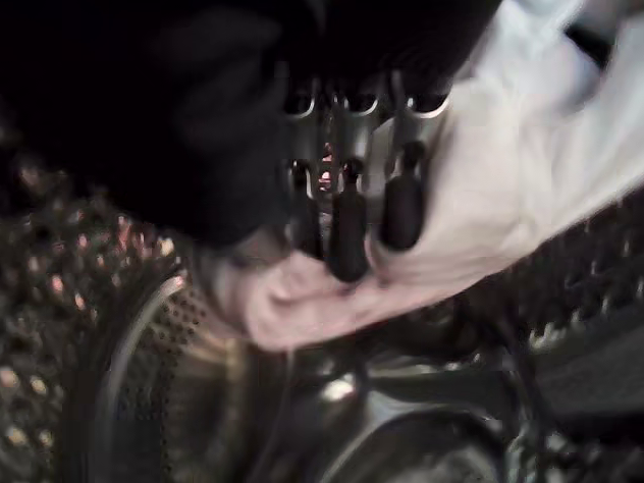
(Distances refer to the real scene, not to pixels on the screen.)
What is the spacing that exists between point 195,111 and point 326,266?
0.175ft

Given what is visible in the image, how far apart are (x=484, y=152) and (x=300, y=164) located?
4.8 cm

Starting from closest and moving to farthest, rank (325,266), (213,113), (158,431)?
(213,113), (325,266), (158,431)

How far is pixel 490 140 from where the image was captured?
8.7 cm

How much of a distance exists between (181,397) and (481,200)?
0.44 meters

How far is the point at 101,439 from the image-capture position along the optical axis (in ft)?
1.03

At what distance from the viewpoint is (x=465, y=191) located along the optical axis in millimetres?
86

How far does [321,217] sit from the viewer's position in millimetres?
88

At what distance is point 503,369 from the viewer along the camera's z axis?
40.8cm

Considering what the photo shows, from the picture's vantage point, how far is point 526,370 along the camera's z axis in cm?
39.6

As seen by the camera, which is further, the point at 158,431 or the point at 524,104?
the point at 158,431

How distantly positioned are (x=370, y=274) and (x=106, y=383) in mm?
366

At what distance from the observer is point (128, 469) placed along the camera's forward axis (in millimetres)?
327

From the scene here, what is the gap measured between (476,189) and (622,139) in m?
0.09

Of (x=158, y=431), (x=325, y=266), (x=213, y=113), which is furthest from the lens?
(x=158, y=431)

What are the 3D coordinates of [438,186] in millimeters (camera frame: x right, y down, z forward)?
(29, -14, 84)

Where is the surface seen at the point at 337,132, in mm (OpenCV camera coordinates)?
(4, -26, 78)

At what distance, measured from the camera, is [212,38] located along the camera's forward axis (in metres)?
0.05

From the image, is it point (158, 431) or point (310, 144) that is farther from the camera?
point (158, 431)

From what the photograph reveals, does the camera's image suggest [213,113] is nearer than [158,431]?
Yes

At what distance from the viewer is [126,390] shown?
0.35m

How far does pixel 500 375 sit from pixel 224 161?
45.4 cm

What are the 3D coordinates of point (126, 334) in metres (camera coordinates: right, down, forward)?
(-0.222, 0.106, 0.353)
